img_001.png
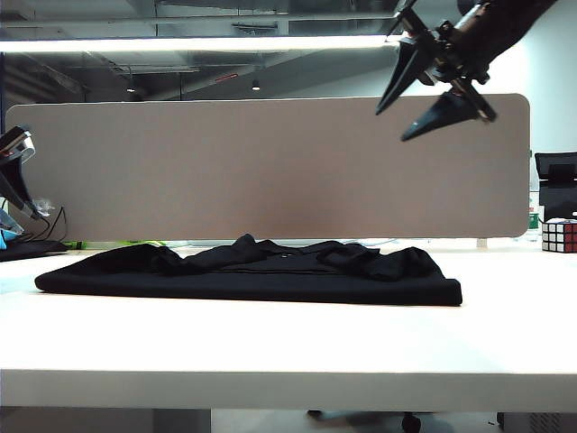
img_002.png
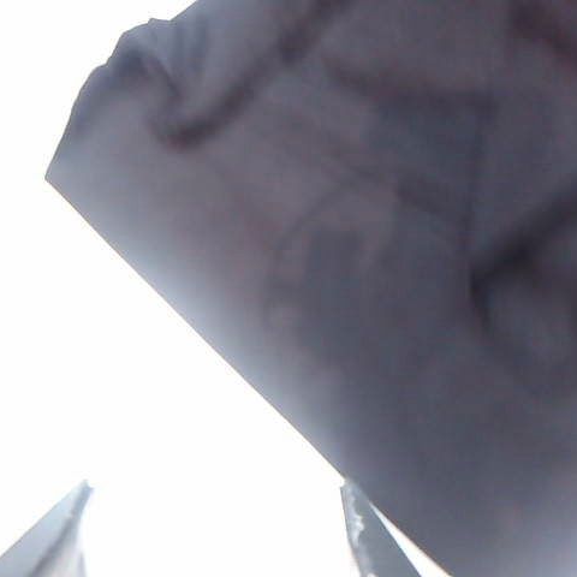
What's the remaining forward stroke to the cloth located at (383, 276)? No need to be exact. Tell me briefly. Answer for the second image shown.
That'd be 0.19 m.
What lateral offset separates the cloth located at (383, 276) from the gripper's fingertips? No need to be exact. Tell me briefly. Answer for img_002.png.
About 0.07 m to the right, I think.
